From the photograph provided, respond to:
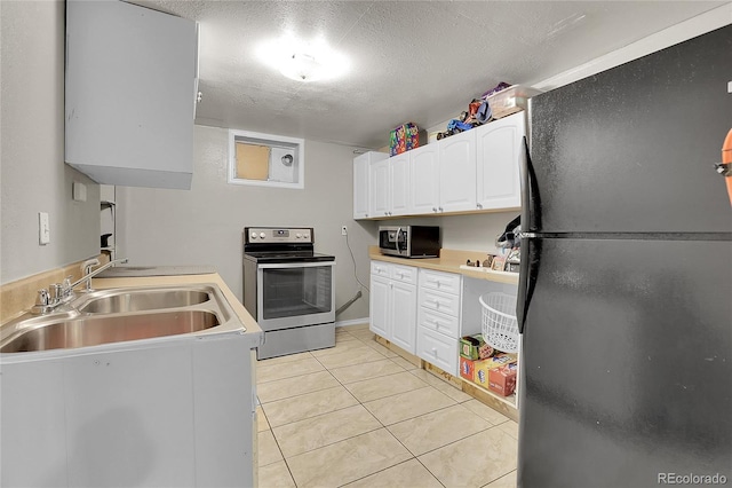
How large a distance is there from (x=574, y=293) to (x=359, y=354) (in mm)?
2495

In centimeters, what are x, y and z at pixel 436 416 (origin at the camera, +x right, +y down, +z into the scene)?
(45, 111, 215)

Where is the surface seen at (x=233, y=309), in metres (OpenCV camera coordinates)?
(-0.47, 0.23, 1.18)

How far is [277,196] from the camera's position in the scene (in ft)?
12.5

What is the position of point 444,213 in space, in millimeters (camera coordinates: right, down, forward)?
(683, -264, 2896)

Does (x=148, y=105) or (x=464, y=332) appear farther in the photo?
(x=464, y=332)

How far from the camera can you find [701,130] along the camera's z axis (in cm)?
78

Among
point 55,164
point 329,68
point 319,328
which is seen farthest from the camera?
point 319,328

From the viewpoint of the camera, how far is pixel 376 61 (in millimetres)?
2154

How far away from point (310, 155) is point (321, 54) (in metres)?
1.92

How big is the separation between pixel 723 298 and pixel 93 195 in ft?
8.63

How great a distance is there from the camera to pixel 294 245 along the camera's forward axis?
379 cm

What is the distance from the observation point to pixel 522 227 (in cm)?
119

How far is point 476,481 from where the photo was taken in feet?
5.21

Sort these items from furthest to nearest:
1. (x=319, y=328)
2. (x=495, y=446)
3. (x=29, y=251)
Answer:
(x=319, y=328) > (x=495, y=446) > (x=29, y=251)

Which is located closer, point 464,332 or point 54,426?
point 54,426

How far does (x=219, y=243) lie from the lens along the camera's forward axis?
3.54 meters

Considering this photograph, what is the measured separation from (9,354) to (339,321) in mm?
3527

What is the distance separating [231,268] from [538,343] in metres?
3.19

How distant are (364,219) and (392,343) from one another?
1609mm

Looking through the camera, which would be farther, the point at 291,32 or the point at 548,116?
the point at 291,32

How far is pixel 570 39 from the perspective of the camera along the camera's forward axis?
1.91 metres

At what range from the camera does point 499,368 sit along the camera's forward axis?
87.1 inches
